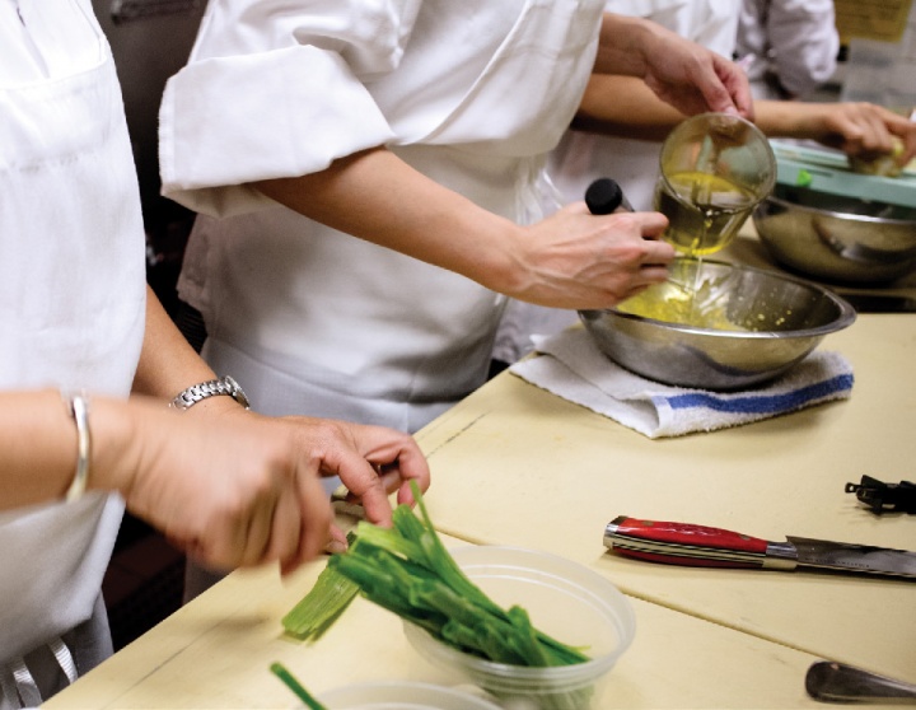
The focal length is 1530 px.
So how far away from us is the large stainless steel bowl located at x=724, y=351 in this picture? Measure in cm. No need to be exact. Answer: approx. 144 cm
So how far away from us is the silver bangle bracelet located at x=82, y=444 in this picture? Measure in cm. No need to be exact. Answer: approx. 97 cm
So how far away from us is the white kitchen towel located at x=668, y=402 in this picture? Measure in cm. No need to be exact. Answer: approx. 143 cm
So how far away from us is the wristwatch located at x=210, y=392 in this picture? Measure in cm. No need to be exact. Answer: approx. 130 cm
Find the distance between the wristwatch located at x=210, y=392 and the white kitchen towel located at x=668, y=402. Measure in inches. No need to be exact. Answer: approx. 17 in
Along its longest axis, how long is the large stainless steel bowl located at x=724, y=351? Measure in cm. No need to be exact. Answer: approx. 25 cm
